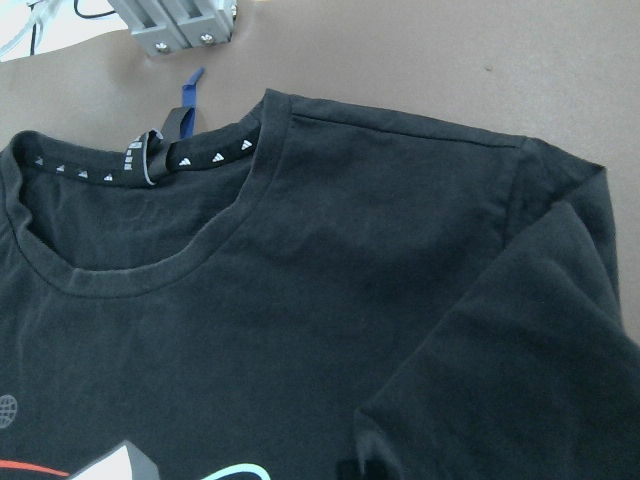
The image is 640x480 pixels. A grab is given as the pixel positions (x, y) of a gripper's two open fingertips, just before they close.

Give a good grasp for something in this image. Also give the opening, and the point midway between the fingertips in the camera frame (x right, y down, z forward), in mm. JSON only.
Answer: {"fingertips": [[165, 126], [170, 193]], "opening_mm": 48, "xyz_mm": [-93, -48, 281]}

